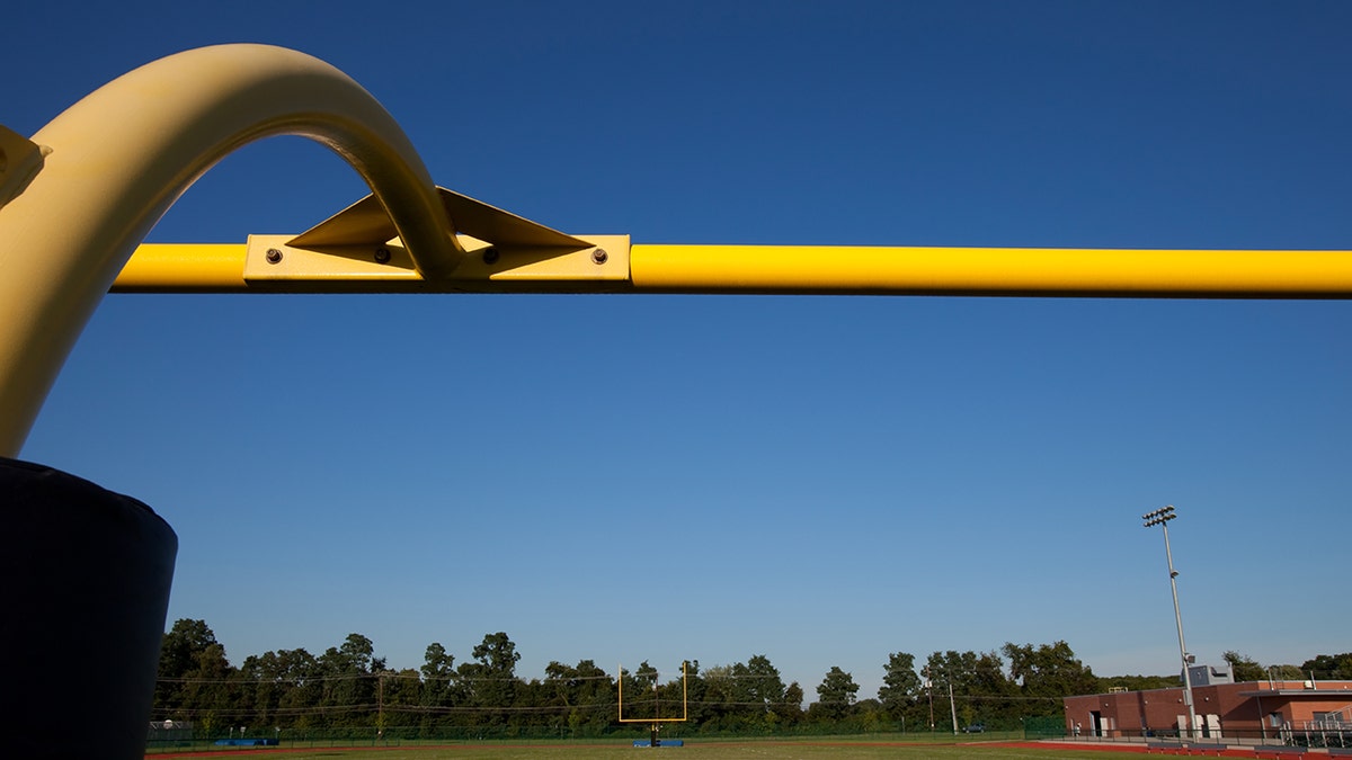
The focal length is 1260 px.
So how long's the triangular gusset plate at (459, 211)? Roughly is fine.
0.6 m
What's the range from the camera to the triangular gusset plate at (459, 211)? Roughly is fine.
2.4 m
